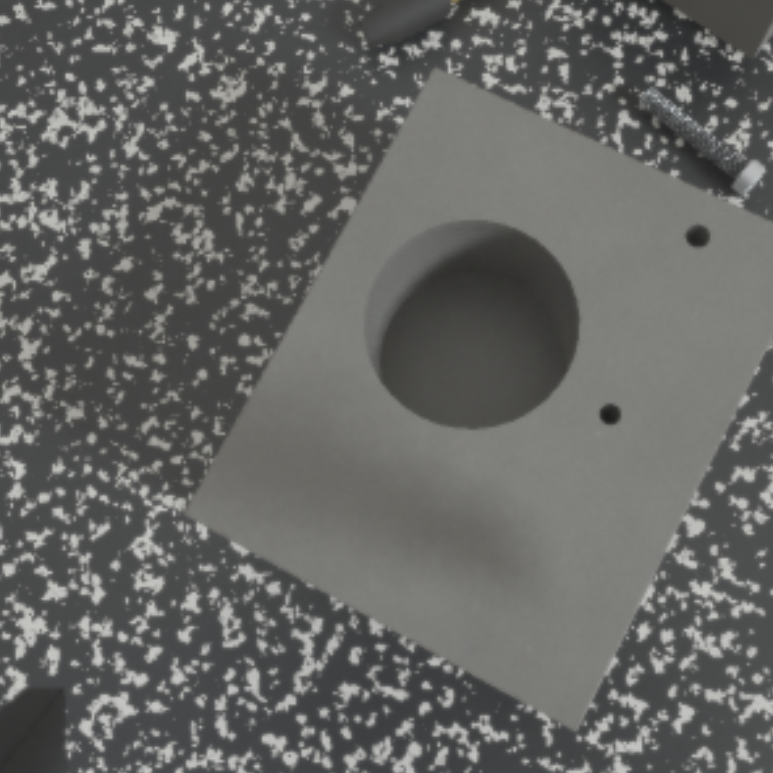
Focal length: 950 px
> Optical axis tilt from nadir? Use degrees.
12 deg
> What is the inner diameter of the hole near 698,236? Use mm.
5 millimetres
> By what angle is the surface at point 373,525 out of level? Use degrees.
0 deg
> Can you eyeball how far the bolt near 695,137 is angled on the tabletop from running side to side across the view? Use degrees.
43 deg
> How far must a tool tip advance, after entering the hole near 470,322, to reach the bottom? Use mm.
32 millimetres
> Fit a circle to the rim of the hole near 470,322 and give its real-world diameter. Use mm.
41 millimetres
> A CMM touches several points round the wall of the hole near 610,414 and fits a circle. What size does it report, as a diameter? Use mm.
4 millimetres
